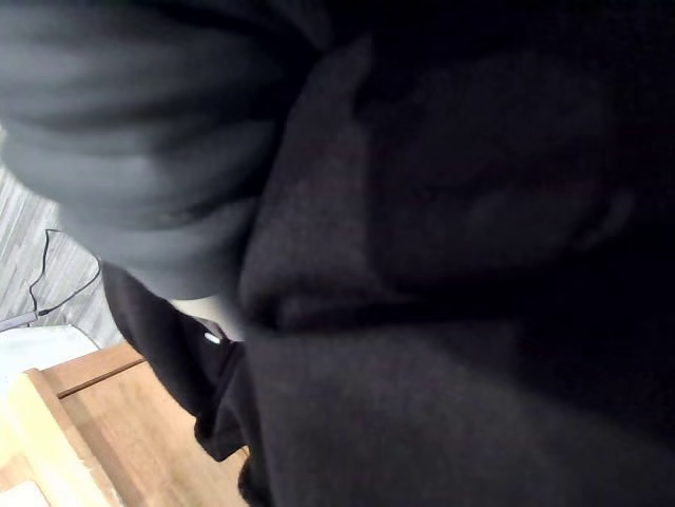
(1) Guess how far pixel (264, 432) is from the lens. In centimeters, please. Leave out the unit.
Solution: 6.7
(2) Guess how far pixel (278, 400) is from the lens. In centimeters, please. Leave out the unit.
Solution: 6.3
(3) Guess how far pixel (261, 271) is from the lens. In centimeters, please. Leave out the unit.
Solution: 6.4
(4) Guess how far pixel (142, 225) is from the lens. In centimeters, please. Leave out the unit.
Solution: 6.3
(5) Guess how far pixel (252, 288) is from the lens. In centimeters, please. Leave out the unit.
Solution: 6.6
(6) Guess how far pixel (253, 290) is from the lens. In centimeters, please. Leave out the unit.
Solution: 6.6
